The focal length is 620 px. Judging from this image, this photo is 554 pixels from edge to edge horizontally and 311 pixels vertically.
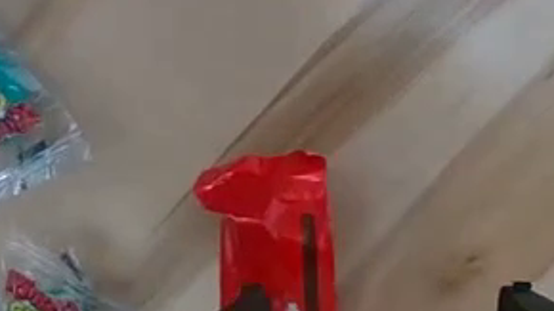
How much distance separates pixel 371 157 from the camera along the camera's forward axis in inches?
6.16

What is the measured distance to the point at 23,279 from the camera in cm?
15.6

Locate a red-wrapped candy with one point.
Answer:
[283, 304]

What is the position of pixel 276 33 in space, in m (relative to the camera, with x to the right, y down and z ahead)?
(0.000, -0.029, 0.152)

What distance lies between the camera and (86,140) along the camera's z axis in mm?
159

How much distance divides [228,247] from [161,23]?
2.19 inches

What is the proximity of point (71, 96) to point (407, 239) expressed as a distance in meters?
0.092

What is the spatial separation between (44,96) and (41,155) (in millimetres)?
15

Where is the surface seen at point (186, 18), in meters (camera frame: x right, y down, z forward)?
(-0.021, -0.032, 0.153)

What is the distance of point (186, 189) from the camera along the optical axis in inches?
6.30

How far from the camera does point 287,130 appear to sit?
156mm

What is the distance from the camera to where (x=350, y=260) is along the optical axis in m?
0.162

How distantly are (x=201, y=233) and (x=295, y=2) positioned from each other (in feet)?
0.205

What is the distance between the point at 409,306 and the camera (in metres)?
0.163

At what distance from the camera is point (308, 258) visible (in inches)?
5.49
